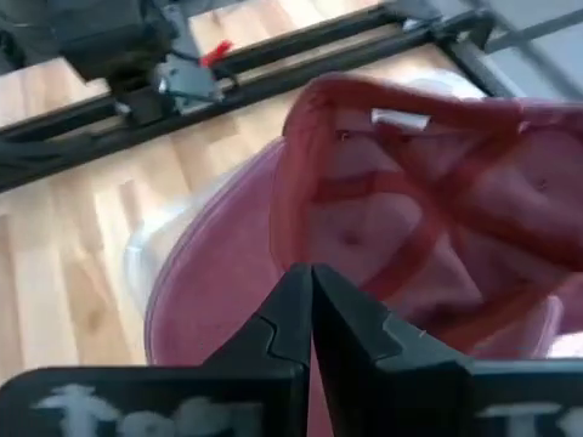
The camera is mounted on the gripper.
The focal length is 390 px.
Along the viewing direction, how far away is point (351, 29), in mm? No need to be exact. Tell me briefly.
Roughly 486 mm from the viewpoint.

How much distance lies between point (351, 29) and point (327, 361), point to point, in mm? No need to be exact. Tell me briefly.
About 486 mm apart.

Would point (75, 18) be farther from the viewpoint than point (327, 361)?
yes

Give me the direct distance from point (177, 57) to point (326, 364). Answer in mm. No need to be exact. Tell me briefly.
roughly 421 mm

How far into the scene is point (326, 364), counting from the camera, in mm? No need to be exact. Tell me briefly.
Roughly 85 mm.

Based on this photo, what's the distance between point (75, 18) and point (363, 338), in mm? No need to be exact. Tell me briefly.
~360 mm

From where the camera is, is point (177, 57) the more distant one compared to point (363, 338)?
yes

